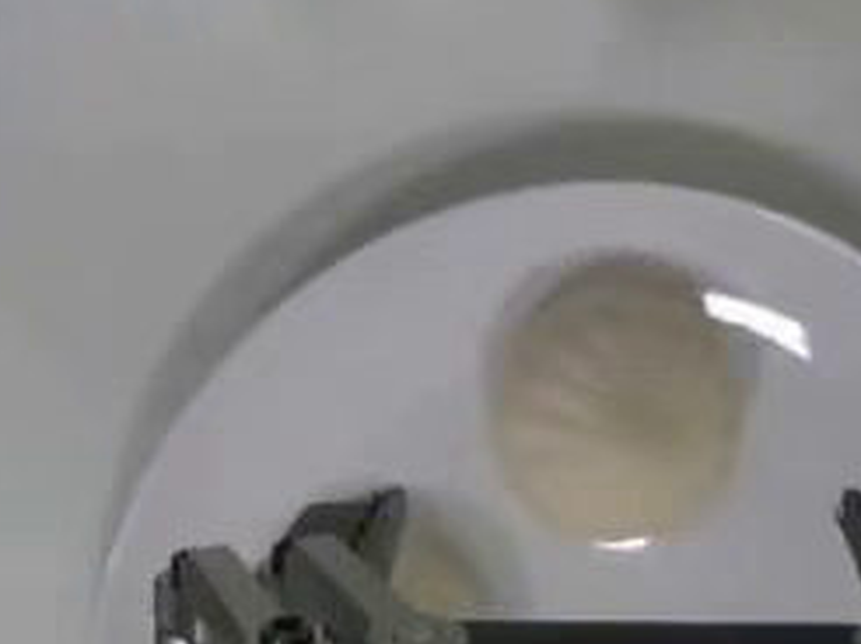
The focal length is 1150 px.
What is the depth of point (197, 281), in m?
0.363
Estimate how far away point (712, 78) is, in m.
0.385
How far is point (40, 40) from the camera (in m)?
0.358
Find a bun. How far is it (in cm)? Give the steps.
Location: (624, 400)
Edges: (584, 541), (653, 263)
Size in pixels = √((653 − 584)² + (541 − 263)²) = 286 px
Physical size ≈ 8.8 cm
Depth = focal length × physical size / size in pixels = 1150 × 8.8 / 286 = 35.4 cm
